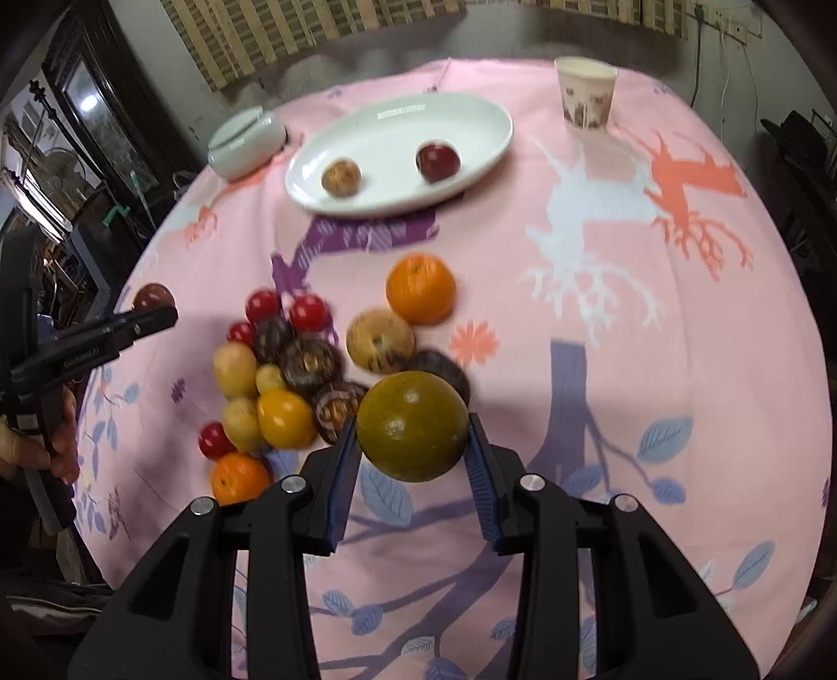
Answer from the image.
the orange near (419, 284) vs the white plate, which is further away
Reply in plain English. Answer: Between the orange near (419, 284) and the white plate, the more distant from the lens is the white plate.
How wide does the hand have to open to take the orange near (419, 284)? Reply in plain English. Answer: A grasp on the orange near (419, 284) requires a jaw opening of about 1.8 in.
Depth estimate for the tomato near (309, 313), please. Reply in plain English. Answer: Relative to the camera, the tomato near (309, 313) sits at a depth of 9.0 in.
